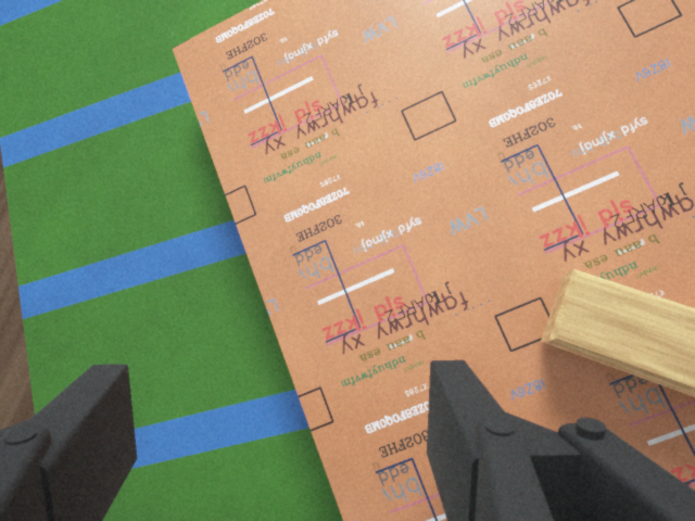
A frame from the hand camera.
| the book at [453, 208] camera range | 15.3 cm |
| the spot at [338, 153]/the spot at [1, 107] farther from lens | The spot at [1, 107] |
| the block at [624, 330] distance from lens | 12.3 cm |
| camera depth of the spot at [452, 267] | 15.1 cm |
